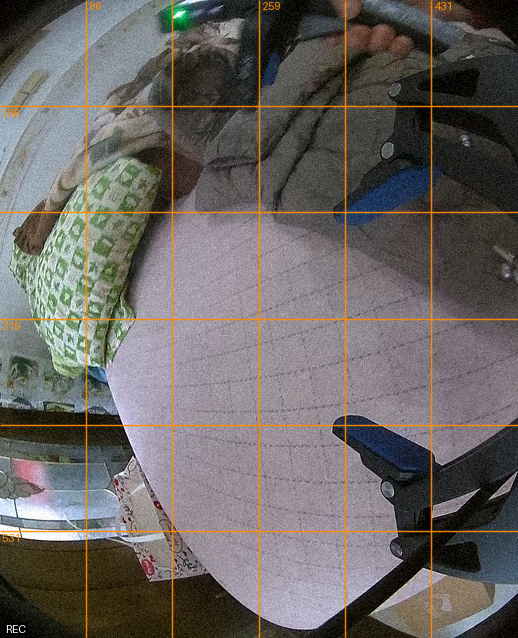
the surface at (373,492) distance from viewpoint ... 14.8 cm.
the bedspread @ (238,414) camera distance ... 25.6 cm.
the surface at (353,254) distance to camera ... 21.0 cm.
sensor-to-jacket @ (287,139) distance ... 23.7 cm.
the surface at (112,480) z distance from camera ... 57.6 cm.
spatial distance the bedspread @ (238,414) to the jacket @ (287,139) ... 32.6 cm.
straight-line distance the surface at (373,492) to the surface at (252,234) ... 31.4 cm.
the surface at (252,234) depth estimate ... 30.7 cm.
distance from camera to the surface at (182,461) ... 30.8 cm.
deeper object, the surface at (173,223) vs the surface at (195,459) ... The surface at (173,223).
